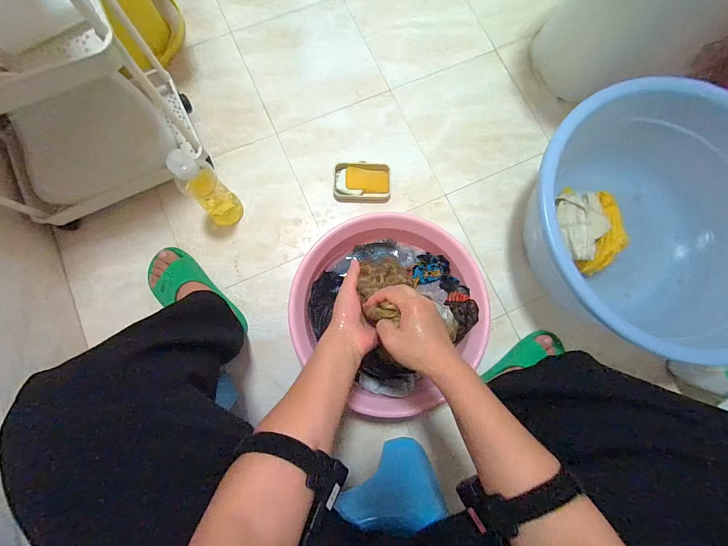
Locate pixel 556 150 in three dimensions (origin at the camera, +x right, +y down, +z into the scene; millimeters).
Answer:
(333, -212, 580)

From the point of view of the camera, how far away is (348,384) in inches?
15.44

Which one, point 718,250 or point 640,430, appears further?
point 718,250

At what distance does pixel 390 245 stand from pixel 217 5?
0.767 meters

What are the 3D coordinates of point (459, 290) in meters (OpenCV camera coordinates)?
(0.182, 0.033, 0.637)

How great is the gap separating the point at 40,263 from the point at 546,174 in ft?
3.140

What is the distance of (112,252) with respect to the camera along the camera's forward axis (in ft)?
2.353

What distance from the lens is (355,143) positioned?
0.773 metres

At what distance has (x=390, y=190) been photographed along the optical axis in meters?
0.768

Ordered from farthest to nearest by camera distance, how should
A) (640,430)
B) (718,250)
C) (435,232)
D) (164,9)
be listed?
(164,9)
(718,250)
(435,232)
(640,430)

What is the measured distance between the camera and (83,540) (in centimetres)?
27.2

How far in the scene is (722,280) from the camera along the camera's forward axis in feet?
2.230

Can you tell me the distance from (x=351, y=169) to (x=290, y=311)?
360 mm

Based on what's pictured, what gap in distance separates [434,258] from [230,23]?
2.578 feet

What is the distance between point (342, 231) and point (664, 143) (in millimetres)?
751

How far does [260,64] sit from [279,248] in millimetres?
476

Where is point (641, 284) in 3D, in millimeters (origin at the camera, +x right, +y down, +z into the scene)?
(610, 26, 745)

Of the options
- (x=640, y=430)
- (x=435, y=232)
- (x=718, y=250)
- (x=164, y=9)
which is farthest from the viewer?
(x=164, y=9)

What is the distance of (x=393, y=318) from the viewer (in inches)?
16.19

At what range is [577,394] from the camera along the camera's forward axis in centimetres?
53.5

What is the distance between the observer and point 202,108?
2.582 ft

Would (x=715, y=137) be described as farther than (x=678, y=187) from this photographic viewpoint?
No

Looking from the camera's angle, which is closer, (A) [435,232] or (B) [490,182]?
(A) [435,232]
